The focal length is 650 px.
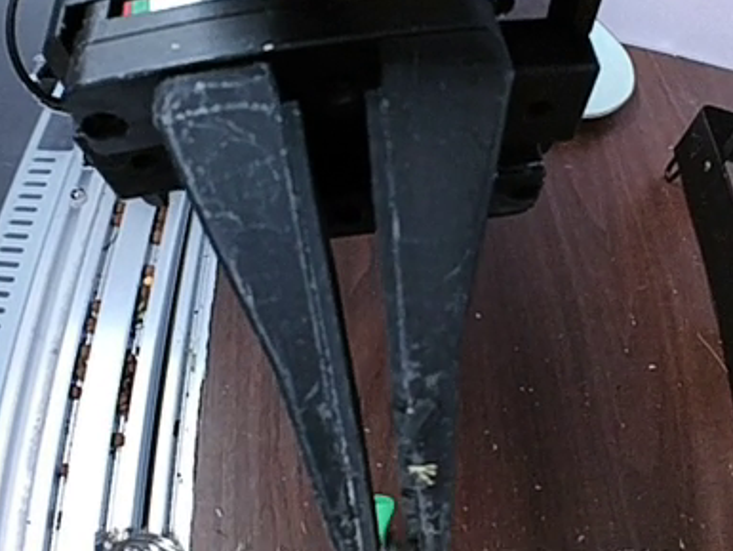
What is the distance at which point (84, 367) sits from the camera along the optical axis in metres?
0.348

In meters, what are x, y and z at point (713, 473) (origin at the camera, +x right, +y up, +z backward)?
(0.223, -0.130, -0.364)

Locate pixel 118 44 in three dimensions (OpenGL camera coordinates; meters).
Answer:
(-0.041, 0.037, -0.096)

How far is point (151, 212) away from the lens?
0.409 meters

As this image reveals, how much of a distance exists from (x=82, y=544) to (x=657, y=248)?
0.433 m

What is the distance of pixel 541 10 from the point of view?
112mm

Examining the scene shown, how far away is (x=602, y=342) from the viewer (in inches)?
16.02

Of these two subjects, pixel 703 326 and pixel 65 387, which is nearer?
pixel 65 387

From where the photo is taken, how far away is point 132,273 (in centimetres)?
38.3

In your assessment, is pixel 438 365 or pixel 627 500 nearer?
pixel 438 365

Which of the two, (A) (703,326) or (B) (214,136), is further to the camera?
(A) (703,326)

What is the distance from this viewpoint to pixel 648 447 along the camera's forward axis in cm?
37.0

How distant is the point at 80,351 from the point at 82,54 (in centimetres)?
29.4

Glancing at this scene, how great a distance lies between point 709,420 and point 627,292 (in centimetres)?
10.8

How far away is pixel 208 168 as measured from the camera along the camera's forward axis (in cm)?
9.1

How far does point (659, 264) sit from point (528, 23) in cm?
38.9

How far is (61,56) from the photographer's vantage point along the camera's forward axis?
10.0 centimetres
